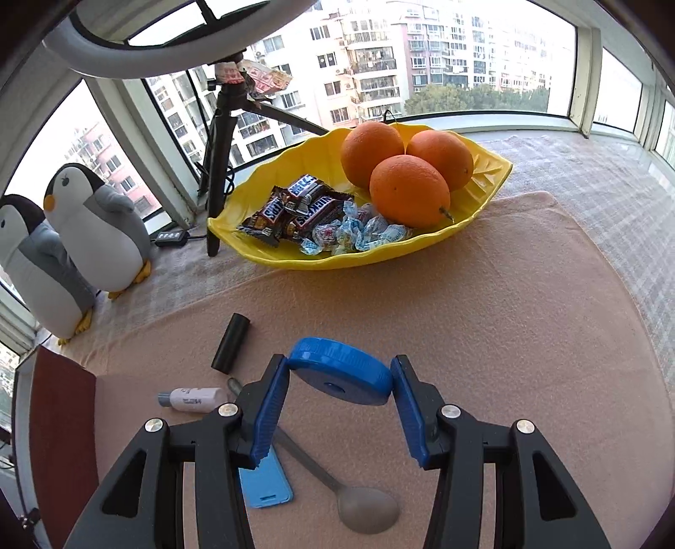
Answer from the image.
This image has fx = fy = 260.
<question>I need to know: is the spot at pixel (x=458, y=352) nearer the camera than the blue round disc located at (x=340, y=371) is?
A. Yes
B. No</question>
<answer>B. No</answer>
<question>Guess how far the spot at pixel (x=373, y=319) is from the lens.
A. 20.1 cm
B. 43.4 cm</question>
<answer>A. 20.1 cm</answer>
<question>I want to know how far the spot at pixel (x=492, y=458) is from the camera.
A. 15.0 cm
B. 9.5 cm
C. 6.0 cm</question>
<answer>C. 6.0 cm</answer>
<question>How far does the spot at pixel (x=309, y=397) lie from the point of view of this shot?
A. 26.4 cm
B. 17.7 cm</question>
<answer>B. 17.7 cm</answer>
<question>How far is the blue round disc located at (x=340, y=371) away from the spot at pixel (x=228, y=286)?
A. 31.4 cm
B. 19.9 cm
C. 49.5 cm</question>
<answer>B. 19.9 cm</answer>
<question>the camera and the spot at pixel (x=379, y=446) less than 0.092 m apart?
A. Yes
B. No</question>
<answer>B. No</answer>
